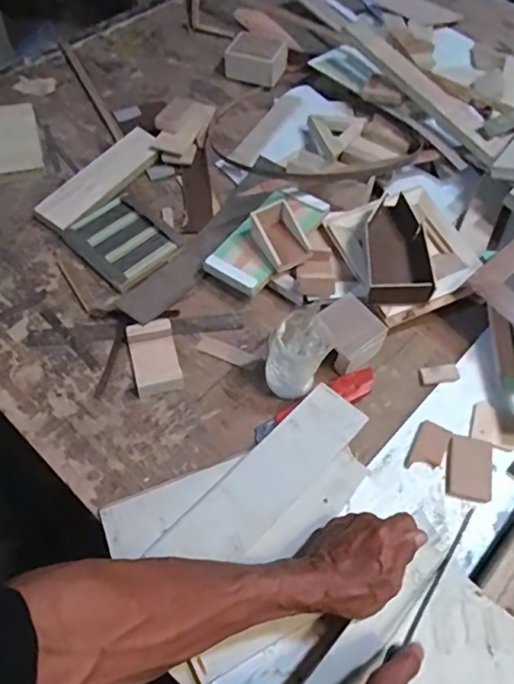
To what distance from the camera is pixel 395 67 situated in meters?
0.829

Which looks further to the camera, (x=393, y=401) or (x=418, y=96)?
(x=418, y=96)

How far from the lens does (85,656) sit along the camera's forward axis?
311 mm

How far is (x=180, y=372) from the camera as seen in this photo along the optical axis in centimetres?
62.0

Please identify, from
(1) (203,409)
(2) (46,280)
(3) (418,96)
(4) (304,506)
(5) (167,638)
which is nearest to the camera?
(5) (167,638)

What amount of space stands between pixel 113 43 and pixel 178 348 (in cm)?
63.4

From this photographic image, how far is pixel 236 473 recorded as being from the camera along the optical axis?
555 mm

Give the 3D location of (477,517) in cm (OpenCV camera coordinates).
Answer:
(22.3, 17.8, 55.1)

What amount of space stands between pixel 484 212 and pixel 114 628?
26.11 inches

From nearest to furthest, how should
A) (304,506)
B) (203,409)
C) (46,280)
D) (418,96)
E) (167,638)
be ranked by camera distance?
(167,638)
(304,506)
(203,409)
(46,280)
(418,96)

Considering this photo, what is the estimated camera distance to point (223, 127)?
0.825m

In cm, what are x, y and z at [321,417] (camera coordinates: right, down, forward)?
(6.9, 8.0, 58.2)

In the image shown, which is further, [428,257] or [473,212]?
[473,212]

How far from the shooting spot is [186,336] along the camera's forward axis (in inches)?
25.53

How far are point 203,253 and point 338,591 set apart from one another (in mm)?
436

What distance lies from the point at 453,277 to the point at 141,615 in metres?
0.504

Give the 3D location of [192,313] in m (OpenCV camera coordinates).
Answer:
(-0.079, -0.035, 0.667)

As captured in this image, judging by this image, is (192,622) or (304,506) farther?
(304,506)

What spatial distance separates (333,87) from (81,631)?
2.828 feet

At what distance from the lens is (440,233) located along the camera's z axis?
698 millimetres

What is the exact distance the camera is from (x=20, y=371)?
24.22 inches

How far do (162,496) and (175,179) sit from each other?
45.8 cm

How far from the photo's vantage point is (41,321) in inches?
25.43
